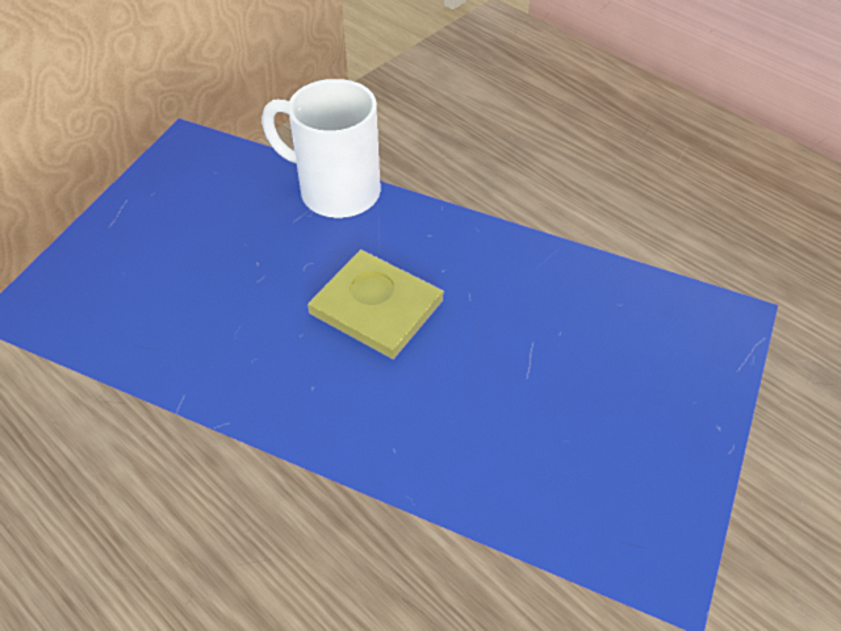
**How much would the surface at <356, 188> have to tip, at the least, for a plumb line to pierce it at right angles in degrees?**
90°

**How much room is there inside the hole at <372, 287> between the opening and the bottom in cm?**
0.4 cm

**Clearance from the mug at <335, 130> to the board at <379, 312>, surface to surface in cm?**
5.2 cm

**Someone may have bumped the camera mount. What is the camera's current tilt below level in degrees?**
51°

